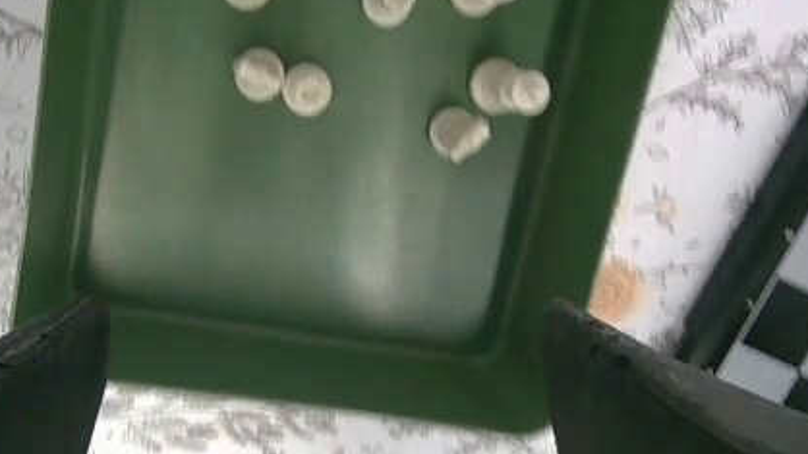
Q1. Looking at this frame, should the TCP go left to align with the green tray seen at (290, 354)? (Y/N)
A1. Y

